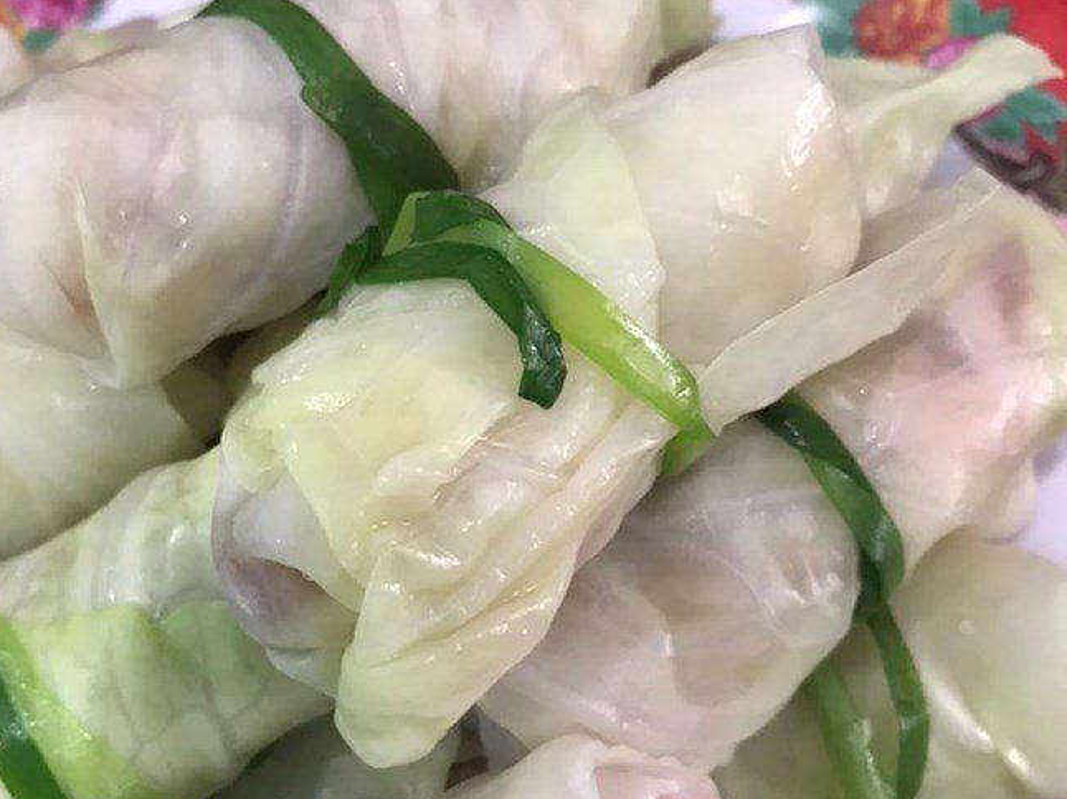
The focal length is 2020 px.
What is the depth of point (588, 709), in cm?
24.5
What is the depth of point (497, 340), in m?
0.22
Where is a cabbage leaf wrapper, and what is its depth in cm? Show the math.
Location: (443, 431)
Edges: (275, 659), (820, 80)
Apparent size = √((820 - 275)² + (659 - 80)²) = 795 px
Actual size ≈ 8.8 cm
Depth = focal length · actual size / apparent size = 2020 · 8.8 / 795 = 22.4 cm
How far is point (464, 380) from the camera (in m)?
0.22
